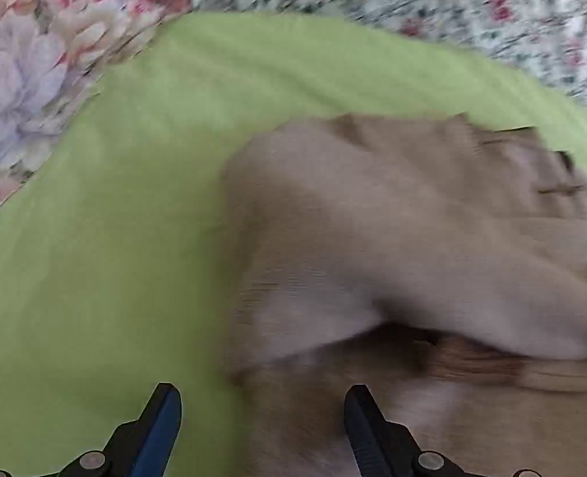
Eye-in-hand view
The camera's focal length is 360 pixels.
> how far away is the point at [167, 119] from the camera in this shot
The camera is separated from the point at [167, 119] by 23.9 centimetres.
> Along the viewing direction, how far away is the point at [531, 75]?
Measured from the camera, the point at [531, 75] is 36.2 centimetres away.
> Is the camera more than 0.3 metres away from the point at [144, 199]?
Nope.
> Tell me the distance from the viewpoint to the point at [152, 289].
From the lens, the point at [152, 289] is about 13.8 centimetres away.
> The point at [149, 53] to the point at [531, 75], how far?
Measured in 3D, the distance from the point at [149, 53] to the point at [531, 75] is 46.3 centimetres.
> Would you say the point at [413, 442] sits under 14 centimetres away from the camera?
Yep.
